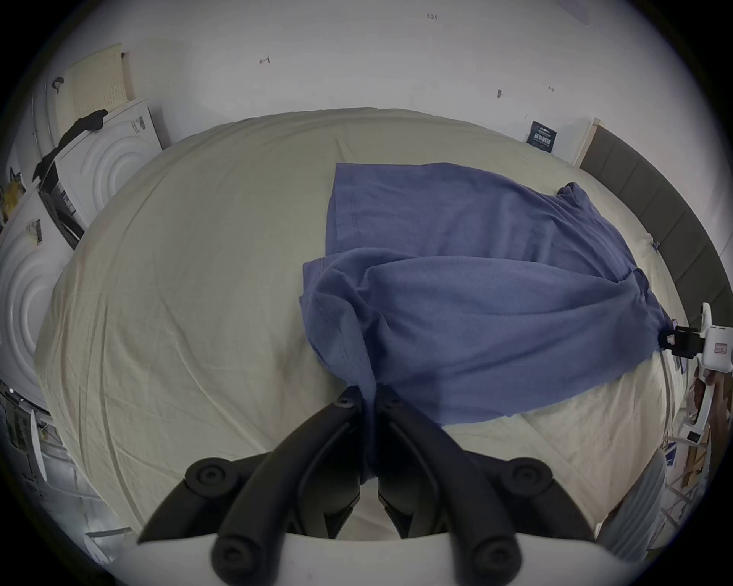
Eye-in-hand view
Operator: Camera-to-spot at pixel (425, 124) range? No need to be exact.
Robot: about 477mm
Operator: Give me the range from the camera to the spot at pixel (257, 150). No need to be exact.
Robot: about 344mm
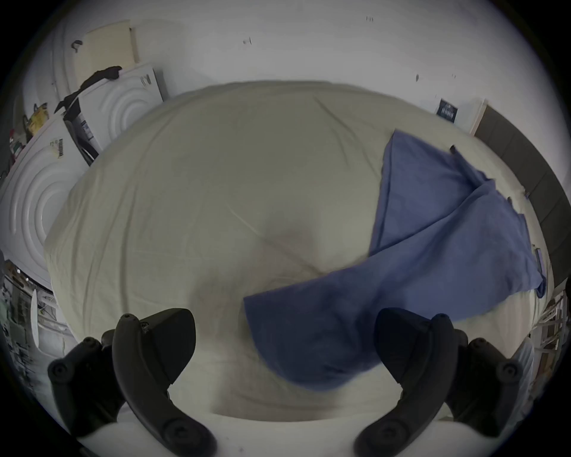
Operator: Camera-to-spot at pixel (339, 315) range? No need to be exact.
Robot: about 111mm
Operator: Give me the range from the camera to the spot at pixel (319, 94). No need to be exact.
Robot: about 430mm
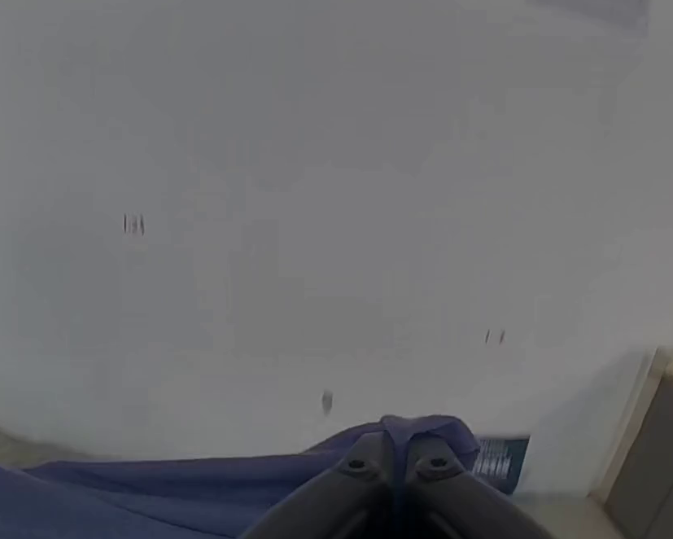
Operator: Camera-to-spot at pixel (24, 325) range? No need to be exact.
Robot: about 760mm
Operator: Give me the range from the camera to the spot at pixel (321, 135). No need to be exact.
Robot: about 657mm
